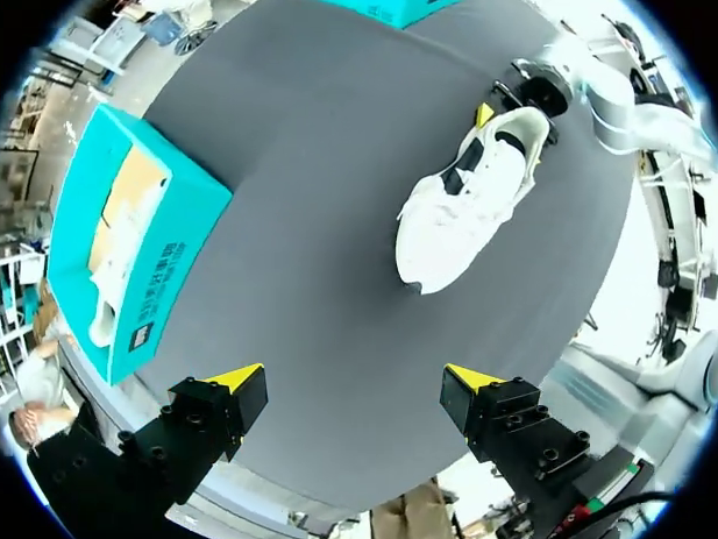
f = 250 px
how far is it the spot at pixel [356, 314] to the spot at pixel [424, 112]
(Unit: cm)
31.1
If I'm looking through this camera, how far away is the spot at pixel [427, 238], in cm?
26.6
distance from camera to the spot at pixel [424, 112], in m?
0.297
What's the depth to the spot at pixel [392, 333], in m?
0.341
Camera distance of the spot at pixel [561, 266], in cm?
33.8
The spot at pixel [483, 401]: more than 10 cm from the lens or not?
no
